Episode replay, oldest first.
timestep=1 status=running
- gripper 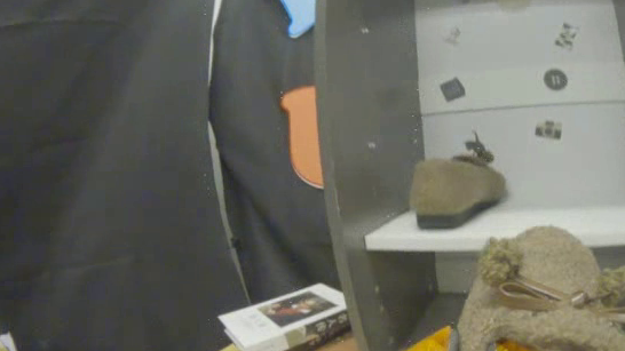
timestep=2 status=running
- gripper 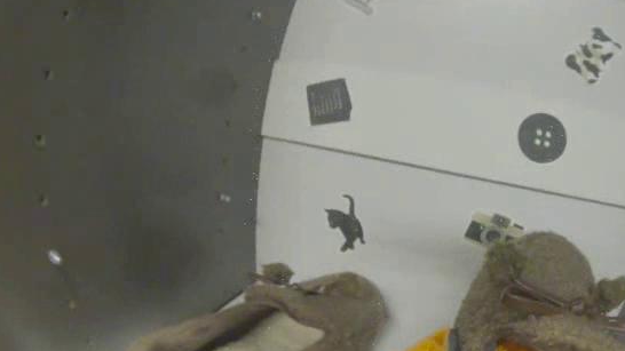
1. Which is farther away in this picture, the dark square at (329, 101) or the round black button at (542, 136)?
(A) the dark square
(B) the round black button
A
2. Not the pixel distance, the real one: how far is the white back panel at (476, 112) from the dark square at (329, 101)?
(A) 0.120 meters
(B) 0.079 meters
A
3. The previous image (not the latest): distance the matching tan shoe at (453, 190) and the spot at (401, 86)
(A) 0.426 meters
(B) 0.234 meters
B
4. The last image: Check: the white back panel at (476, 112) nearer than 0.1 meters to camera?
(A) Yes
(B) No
B
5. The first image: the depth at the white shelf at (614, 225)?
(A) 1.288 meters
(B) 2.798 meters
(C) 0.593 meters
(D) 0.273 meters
D
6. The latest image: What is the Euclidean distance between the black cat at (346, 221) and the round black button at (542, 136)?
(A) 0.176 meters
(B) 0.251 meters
A
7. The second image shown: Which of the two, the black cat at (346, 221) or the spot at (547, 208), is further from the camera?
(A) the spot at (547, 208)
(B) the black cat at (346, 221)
B
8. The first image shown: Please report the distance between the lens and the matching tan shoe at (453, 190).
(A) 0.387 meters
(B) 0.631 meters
A
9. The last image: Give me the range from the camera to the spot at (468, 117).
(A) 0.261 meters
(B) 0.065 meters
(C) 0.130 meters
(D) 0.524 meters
A
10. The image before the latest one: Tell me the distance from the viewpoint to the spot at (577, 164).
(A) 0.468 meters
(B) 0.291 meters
A
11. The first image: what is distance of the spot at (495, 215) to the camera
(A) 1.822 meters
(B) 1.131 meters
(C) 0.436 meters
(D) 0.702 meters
C
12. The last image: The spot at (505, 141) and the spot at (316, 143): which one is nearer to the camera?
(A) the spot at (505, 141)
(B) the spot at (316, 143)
A
